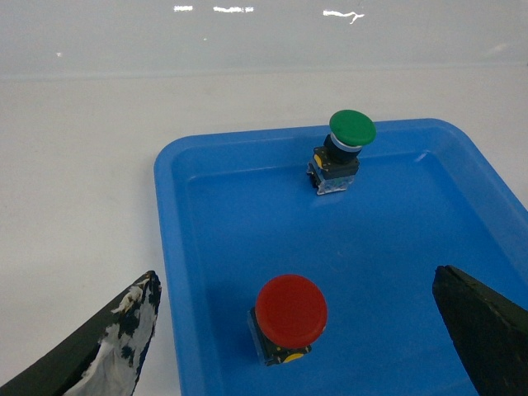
What vertical jog, in the gripper's own frame, puts the fingertips in line with the red button seen at (289, 311)? Roughly is fine. Don't use digits. down seven centimetres
What distance is the green button seen at (352, 128) from the robot's fingertips? Roughly is fine. Don't use digits. twenty centimetres
I need the approach-axis distance from the fingertips to the red button seen at (289, 311). Roughly is fine. Don't use digits. five centimetres
